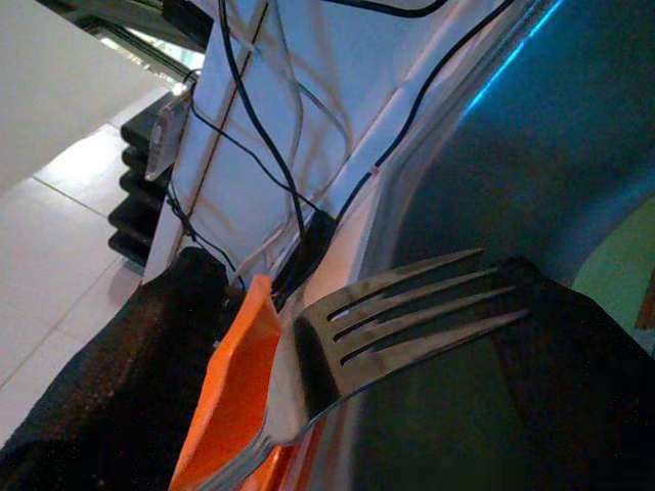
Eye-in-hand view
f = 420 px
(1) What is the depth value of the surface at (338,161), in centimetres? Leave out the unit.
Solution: 52.6
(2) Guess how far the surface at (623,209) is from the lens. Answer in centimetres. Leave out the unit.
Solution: 33.6
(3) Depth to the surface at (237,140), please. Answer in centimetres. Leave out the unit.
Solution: 53.2
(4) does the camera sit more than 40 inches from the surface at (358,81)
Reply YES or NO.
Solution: NO.
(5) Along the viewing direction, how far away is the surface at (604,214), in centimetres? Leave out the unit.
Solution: 34.4
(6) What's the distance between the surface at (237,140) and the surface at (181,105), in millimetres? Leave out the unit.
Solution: 79
